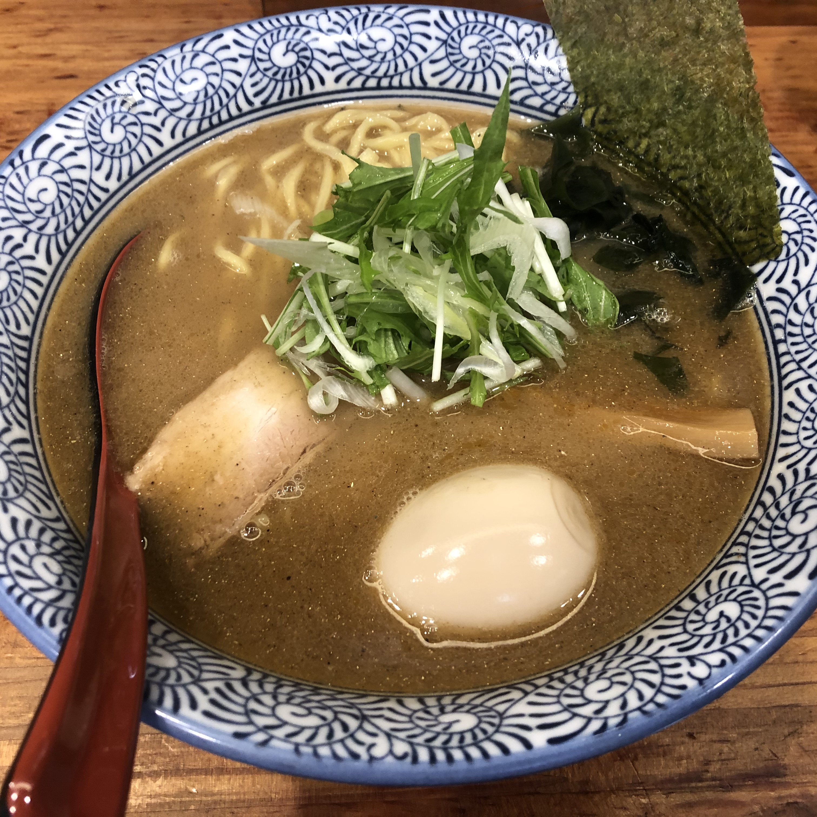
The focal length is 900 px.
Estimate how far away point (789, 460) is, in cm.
21.4
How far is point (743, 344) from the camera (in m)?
0.241
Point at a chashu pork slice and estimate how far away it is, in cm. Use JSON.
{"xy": [226, 452], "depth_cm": 22.4}
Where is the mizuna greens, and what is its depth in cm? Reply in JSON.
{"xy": [434, 279], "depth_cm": 22.3}
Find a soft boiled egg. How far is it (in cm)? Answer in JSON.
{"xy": [487, 551], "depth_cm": 20.3}
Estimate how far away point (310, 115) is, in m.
0.286
